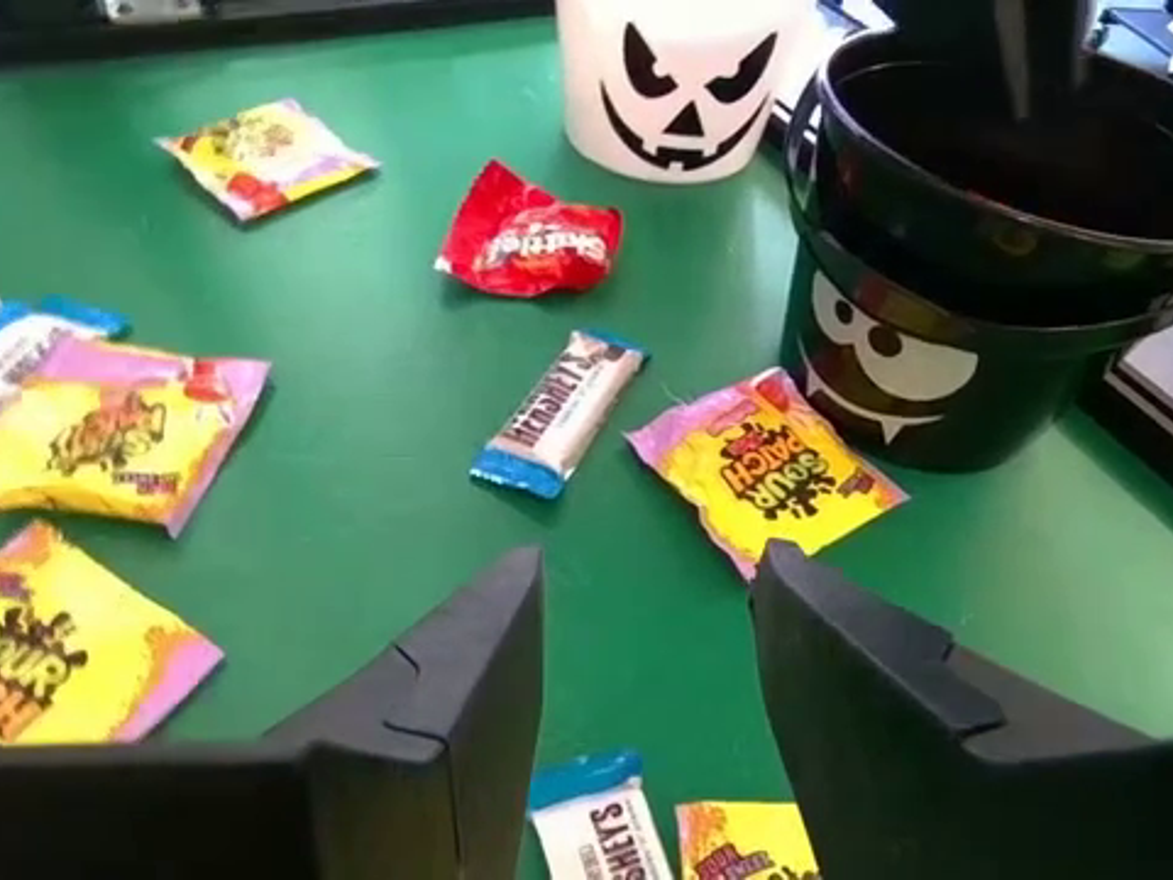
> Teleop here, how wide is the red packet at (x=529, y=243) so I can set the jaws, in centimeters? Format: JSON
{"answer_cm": 7.6}
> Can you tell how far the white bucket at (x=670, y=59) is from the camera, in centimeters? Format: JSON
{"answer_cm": 37.2}
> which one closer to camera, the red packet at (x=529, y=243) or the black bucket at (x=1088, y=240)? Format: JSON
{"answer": "black bucket"}
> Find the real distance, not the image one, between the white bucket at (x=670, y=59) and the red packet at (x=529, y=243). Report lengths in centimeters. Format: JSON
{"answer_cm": 11.2}
